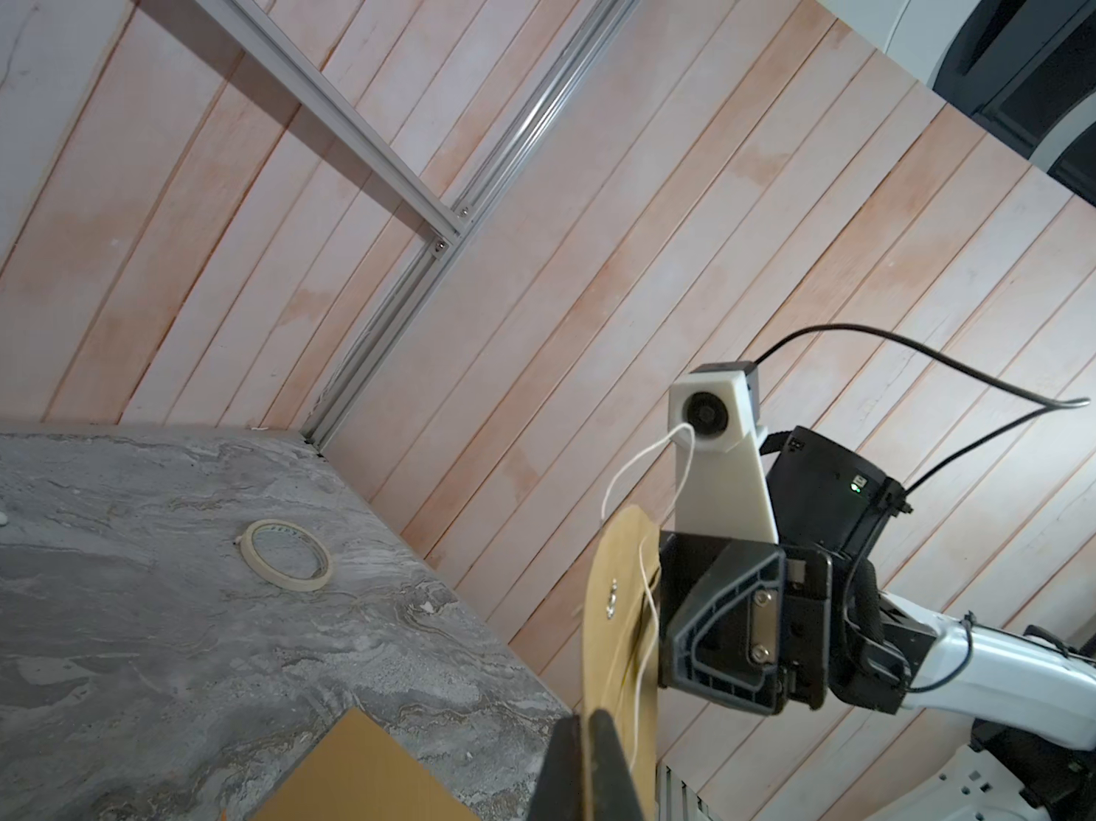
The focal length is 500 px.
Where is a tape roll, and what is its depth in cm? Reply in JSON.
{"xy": [303, 584], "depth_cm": 49.3}
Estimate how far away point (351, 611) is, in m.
0.522
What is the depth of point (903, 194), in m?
0.677
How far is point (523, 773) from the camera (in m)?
0.514
